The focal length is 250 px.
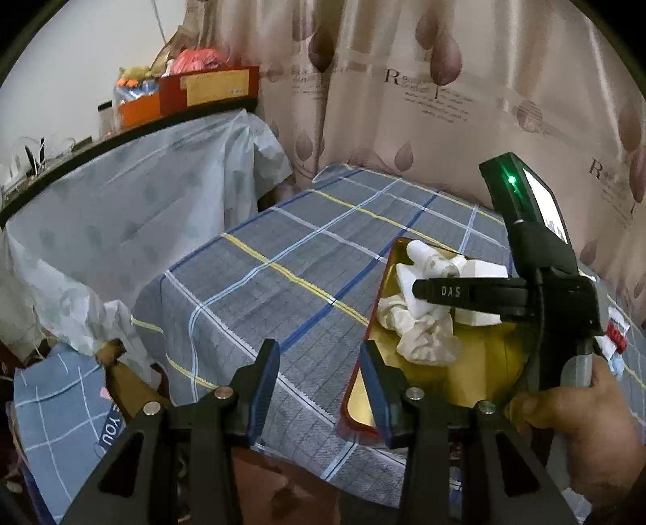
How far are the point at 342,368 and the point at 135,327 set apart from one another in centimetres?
36.7

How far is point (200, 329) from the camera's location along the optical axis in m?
0.241

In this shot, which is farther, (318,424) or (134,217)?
(134,217)

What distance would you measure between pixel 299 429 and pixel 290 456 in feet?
0.108

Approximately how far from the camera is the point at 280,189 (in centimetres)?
89.8

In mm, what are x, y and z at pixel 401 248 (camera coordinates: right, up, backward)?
(100, 37, -287)

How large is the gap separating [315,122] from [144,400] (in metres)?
0.731

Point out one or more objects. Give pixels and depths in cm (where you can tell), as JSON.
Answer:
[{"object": "crumpled cream cloth", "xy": [424, 339], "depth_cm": 20.8}, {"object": "plastic-covered table", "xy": [121, 202], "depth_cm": 48.8}, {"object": "curtain", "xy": [403, 101], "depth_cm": 46.3}, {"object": "plaid bedsheet", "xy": [282, 263], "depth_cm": 32.3}, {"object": "white foam block", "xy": [482, 269], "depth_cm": 22.3}, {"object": "blue pillow", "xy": [60, 404]}]

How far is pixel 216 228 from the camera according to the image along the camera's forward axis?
720 mm

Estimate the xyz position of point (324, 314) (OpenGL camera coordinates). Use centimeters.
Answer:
(0.6, -3.8, -26.3)

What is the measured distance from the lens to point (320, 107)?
1.690ft

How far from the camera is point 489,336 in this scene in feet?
0.771

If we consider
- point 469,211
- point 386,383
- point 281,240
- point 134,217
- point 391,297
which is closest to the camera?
point 386,383

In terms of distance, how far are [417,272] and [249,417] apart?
20.1cm

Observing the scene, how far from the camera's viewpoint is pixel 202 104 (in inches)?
21.52

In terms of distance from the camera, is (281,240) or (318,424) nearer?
(318,424)

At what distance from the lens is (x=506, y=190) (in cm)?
10.5

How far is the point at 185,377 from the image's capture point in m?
0.280
